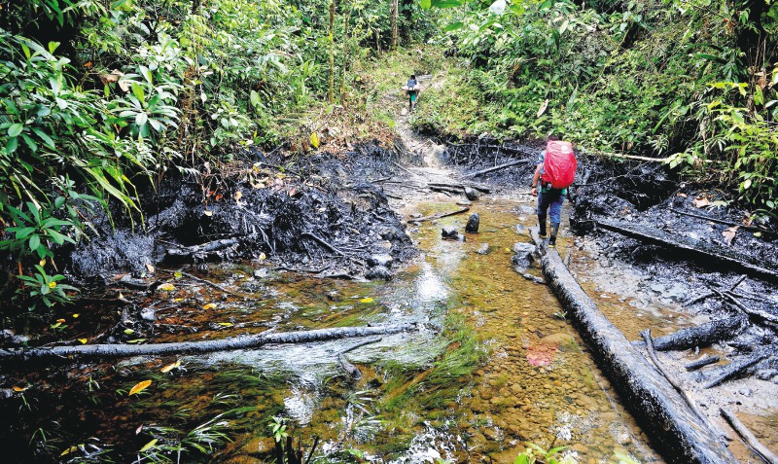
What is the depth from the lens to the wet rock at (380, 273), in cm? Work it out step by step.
Edge pixels: (365, 274), (391, 276)
Real span parallel to the image plane ≈ 40.7 cm
Apparent span = √((391 − 365)² + (276 − 274)²) = 26 px
Focal length ≈ 380 px
Distance from the camera = focal length × real span / apparent span = 380 × 40.7 / 26 = 594.8 cm
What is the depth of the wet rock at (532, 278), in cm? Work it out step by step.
Edge pixels: (522, 274), (545, 281)
Real span parallel to the image plane ≈ 37.9 cm
Apparent span = √((545 − 522)² + (281 − 274)²) = 24 px
Distance from the camera = focal length × real span / apparent span = 380 × 37.9 / 24 = 600.1 cm
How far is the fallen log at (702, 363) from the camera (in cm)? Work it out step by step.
Edge pixels: (685, 368), (719, 356)
Real span parallel to the image plane ≈ 36.7 cm
Apparent span = √((719 − 685)² + (368 − 356)²) = 36 px
Distance from the camera = focal length × real span / apparent span = 380 × 36.7 / 36 = 387.4 cm
